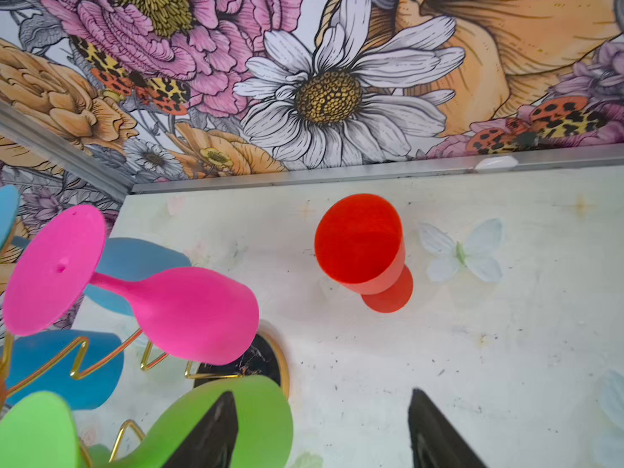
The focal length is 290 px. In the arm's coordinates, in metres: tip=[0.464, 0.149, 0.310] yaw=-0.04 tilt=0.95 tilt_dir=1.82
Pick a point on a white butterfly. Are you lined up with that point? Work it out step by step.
White butterfly: pixel (461, 252)
Going straight down, the gripper lands at: (409, 387)
Offset right in the image ≈ 0.087 m
Offset up in the image ≈ 0.153 m
Image right, in the arm's axes = (cos(yaw), sin(yaw)) = (cos(-0.04), sin(-0.04)) = (0.999, -0.040)
Image up, in the arm's axes = (-sin(yaw), cos(yaw)) = (0.040, 0.999)
Move = offset right · image right + offset up · image up = 0.087 · (0.999, -0.040) + 0.153 · (0.040, 0.999) = (0.093, 0.149) m
New position = tip + move = (0.464, 0.149) + (0.093, 0.149) = (0.557, 0.298) m
Length of the move = √(0.093² + 0.149²) = 0.176 m
Lined up (within 0.02 m)? 0.176 ≥ 0.02, so no
